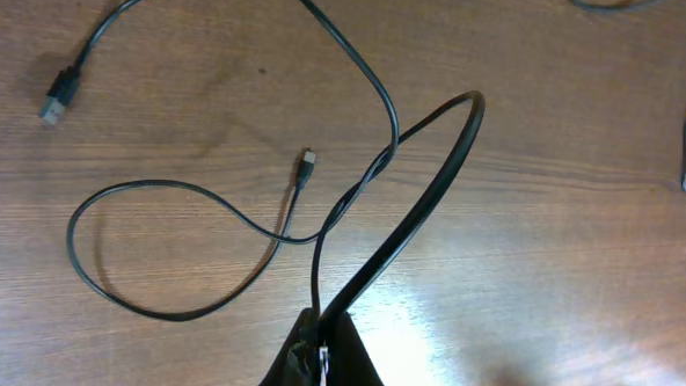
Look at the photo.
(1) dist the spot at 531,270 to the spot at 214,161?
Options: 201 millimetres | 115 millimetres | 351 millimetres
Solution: 351 millimetres
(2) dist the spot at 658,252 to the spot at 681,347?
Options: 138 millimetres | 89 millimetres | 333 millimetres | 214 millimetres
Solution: 214 millimetres
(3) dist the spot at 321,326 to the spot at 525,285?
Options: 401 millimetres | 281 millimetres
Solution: 401 millimetres
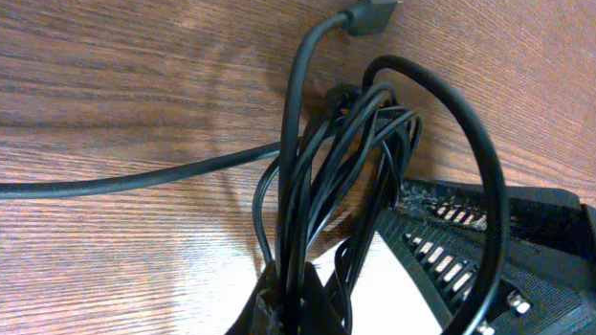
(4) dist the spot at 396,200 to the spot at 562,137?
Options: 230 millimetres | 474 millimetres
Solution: 230 millimetres
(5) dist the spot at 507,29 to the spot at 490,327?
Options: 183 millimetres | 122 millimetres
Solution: 183 millimetres
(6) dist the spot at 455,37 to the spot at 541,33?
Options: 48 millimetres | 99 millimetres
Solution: 99 millimetres
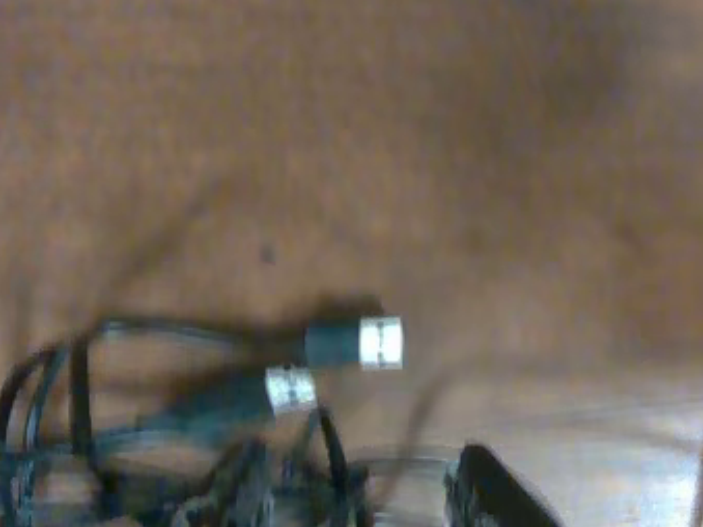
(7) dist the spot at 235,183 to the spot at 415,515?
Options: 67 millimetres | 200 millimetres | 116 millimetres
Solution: 116 millimetres
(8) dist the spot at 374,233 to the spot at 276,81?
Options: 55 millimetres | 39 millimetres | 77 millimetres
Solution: 55 millimetres
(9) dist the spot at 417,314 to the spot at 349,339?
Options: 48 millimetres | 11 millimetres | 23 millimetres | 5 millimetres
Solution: 23 millimetres
